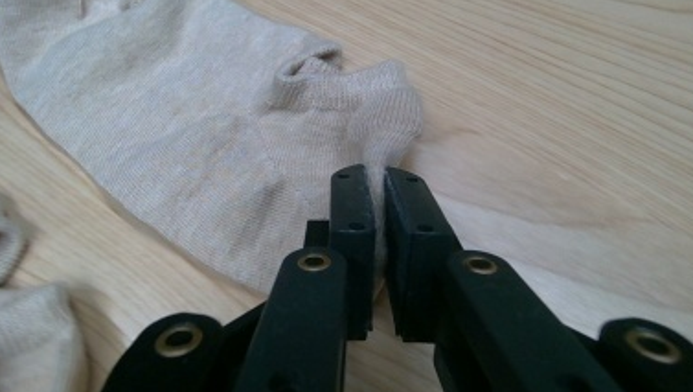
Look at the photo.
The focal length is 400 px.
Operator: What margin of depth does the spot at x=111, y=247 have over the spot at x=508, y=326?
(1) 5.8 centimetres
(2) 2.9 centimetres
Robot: (1) 5.8 centimetres
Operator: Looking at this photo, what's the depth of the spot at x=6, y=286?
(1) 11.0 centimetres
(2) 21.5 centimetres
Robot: (1) 11.0 centimetres
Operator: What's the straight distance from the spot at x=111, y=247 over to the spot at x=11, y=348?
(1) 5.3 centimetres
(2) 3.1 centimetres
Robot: (2) 3.1 centimetres
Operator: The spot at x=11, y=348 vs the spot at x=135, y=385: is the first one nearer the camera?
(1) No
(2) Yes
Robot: (1) No
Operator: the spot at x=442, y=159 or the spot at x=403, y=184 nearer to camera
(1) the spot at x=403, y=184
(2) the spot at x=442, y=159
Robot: (1) the spot at x=403, y=184
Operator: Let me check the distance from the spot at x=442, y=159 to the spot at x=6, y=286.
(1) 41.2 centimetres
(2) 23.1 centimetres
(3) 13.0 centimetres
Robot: (3) 13.0 centimetres
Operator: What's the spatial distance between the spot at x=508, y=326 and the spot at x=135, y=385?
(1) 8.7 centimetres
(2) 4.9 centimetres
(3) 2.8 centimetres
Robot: (2) 4.9 centimetres
